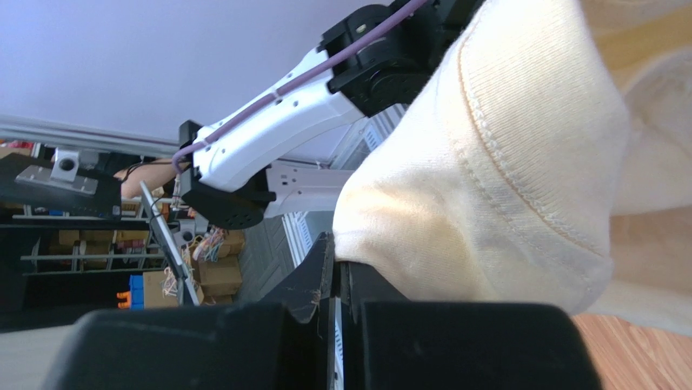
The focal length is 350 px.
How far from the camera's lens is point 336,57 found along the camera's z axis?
0.29 meters

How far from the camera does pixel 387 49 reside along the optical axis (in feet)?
0.90

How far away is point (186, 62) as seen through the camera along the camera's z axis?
613 millimetres

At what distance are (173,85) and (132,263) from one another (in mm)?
4588

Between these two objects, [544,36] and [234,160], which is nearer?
[544,36]

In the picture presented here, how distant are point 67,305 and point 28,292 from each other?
1.327 feet

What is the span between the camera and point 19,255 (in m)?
3.81

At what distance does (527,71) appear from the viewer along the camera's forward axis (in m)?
0.10

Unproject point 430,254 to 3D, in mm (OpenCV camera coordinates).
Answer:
(29, 20, 114)

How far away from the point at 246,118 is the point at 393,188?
10.33 inches

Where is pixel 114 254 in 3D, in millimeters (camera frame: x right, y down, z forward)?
(-2839, 755, 4331)

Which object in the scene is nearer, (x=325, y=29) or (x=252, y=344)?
(x=252, y=344)

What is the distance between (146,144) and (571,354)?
0.78 m

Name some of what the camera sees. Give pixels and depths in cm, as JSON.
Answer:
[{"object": "cloth", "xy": [487, 179], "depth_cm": 10.6}]

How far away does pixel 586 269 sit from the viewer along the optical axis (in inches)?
4.37

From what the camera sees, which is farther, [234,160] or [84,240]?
[84,240]

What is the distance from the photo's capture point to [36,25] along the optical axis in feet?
1.66

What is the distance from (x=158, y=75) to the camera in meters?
0.61
